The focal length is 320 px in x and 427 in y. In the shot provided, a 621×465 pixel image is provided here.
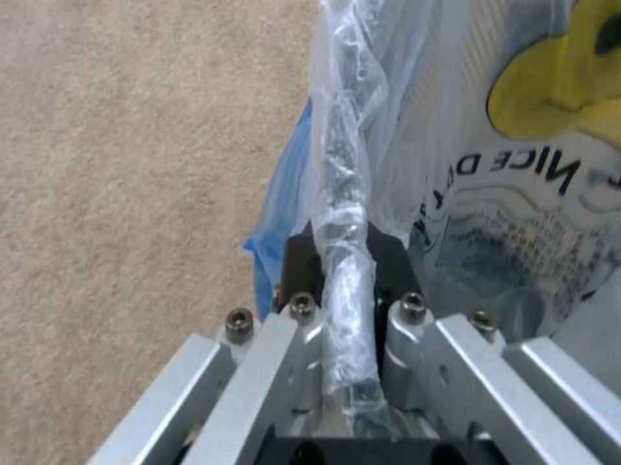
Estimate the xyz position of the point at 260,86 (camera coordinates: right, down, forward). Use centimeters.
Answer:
(-6.3, -14.0, 39.2)

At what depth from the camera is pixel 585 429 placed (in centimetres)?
6.5

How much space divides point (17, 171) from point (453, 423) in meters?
0.479

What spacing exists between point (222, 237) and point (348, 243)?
25.1 cm

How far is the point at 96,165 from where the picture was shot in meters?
0.361

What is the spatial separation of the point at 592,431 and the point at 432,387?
0.034m

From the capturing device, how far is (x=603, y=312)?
0.643ft

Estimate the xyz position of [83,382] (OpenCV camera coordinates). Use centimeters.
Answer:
(-21.8, 10.7, 29.4)

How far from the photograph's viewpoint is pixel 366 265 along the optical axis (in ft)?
0.349

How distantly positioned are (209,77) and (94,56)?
0.160 metres

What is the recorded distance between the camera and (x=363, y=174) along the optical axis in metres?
0.115

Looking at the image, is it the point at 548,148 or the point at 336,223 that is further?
the point at 548,148

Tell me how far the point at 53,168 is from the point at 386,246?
41.2 centimetres

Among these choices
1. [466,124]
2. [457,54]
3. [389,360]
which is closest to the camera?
[389,360]

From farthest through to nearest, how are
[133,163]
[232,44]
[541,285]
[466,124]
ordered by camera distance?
[232,44] > [133,163] > [541,285] > [466,124]

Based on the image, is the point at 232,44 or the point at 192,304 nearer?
the point at 192,304

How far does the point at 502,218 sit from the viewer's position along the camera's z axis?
204mm

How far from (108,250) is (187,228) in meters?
0.086

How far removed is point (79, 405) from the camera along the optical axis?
288mm

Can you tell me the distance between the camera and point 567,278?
20.6cm

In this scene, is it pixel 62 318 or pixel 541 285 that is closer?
pixel 541 285

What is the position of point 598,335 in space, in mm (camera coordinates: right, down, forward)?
(186, 49, 198)

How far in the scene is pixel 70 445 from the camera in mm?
279
